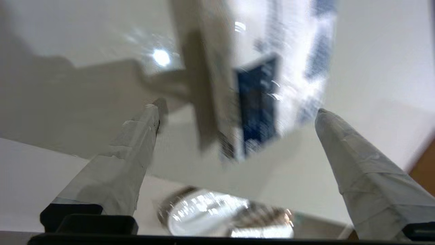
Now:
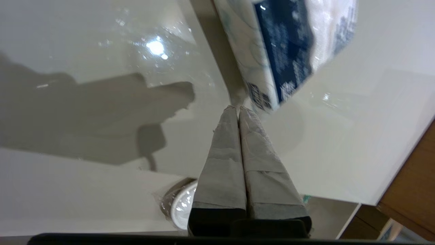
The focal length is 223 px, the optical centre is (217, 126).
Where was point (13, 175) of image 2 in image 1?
[26, 172]
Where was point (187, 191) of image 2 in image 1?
[184, 200]
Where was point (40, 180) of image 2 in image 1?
[49, 179]
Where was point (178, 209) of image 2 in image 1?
[174, 217]
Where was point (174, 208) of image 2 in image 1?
[171, 216]
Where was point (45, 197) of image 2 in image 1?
[51, 196]
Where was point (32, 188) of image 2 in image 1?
[40, 186]
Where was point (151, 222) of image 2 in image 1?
[146, 228]
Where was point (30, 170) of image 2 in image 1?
[42, 168]
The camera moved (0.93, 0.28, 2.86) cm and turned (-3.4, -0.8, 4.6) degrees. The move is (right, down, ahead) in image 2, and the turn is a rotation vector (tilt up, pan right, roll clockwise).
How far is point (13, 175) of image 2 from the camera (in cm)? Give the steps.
Same point in image 1: (26, 172)
Lens distortion: small
Without the rotation = (26, 172) rotated by (3.4, 0.8, -4.6) degrees = (37, 173)
Shift in x = 37 − 13 = 24 px
Pixels from centre = 37 − 217 = -180 px
Depth = (focal length × move right − pixels from centre × move ahead) / shift = (223 × 0.93 − (-180) × 2.86) / 24 = (207.39 − (-514.8)) / 24 = 722.19 / 24 = 30.1 cm
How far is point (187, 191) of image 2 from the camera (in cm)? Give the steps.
Same point in image 1: (184, 200)
Lens distortion: small
Without the rotation = (184, 200) rotated by (3.4, 0.8, -4.6) degrees = (193, 188)
Shift in x = 193 − 187 = 6 px, too small to triangulate
Depth by eye ≈ 43.0 cm
